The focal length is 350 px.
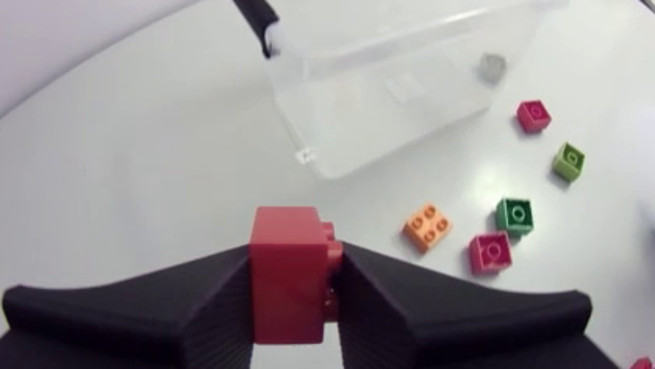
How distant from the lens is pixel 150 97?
40.5 centimetres

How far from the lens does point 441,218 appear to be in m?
0.299

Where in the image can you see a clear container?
[358, 74]

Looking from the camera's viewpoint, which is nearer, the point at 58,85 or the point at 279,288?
the point at 279,288

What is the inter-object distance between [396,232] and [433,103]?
0.121 metres

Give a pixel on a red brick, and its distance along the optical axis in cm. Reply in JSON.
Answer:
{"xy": [291, 272], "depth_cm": 8.9}

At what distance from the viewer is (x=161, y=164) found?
0.355 m

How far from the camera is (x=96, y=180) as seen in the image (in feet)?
1.130

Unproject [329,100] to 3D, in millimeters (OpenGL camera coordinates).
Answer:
(1, 54, -224)

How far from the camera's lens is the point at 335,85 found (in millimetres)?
213

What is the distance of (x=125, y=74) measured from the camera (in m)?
0.432

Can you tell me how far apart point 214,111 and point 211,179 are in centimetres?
9.2

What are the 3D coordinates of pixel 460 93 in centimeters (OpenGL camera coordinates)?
(12.8, 8.4, -31.4)

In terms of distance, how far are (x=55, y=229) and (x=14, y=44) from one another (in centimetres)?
31.7

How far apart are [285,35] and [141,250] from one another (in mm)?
247

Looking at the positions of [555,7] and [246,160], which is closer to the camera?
[555,7]

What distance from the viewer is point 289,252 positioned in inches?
3.47

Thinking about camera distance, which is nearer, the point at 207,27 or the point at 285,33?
the point at 285,33

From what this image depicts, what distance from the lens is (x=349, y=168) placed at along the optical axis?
1.110 feet
